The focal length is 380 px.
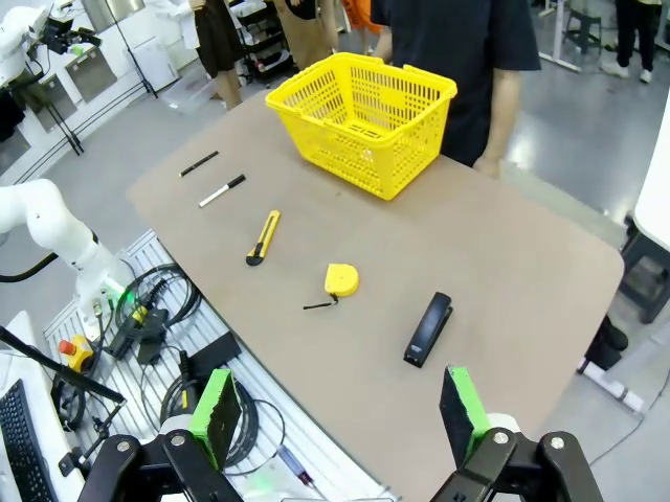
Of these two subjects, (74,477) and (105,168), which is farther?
(105,168)

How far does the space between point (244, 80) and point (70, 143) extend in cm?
210.0

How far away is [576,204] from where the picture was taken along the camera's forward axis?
1.82 meters

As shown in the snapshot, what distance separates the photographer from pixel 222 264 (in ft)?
2.55

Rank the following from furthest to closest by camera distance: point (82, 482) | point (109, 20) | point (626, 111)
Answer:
point (109, 20)
point (626, 111)
point (82, 482)

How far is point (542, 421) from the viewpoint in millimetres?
477

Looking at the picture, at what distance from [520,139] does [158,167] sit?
84.46 inches

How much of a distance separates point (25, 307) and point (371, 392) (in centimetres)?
287.2

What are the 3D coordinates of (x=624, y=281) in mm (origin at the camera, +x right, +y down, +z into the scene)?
(1322, 106, 1377)

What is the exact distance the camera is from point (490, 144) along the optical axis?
93.1 centimetres

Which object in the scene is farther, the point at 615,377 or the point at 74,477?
the point at 615,377

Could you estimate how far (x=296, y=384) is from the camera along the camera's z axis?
0.59 meters

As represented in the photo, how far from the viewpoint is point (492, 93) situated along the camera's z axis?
32.81 inches

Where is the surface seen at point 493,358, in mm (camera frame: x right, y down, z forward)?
(251, 158, 553)

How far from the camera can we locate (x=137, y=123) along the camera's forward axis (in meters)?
3.35

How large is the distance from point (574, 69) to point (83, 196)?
448.5 centimetres

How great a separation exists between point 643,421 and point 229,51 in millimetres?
3002

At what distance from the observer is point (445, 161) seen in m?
0.83

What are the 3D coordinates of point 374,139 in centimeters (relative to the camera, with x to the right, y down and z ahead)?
(6.5, -19.9, 61.1)

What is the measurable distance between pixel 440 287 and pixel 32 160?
15.025 feet

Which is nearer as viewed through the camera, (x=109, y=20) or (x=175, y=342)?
(x=175, y=342)

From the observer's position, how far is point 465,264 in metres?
0.66

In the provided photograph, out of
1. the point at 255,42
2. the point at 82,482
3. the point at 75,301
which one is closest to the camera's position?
the point at 82,482
